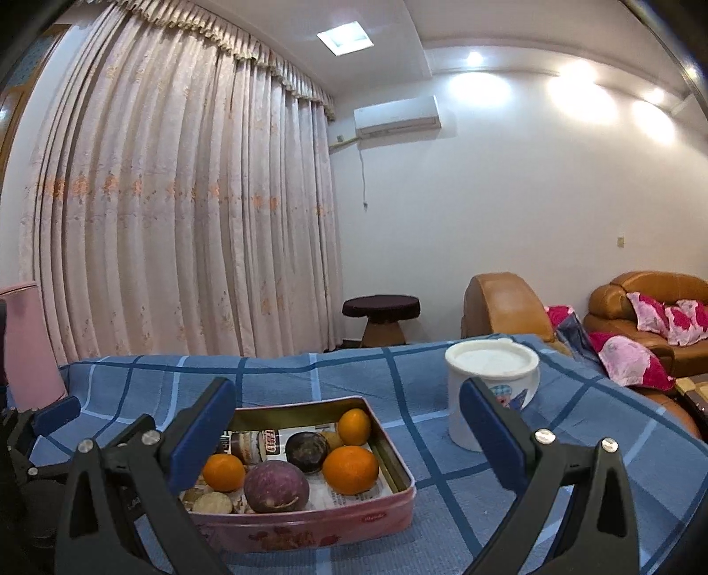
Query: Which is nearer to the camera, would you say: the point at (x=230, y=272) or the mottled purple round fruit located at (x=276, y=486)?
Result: The nearer one is the mottled purple round fruit located at (x=276, y=486).
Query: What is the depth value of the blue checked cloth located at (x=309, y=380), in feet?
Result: Somewhere near 1.1 ft.
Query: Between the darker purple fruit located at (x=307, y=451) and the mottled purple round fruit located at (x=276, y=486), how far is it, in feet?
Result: Roughly 0.2 ft in a straight line.
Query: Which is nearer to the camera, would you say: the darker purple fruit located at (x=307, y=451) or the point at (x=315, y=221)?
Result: The darker purple fruit located at (x=307, y=451) is closer.
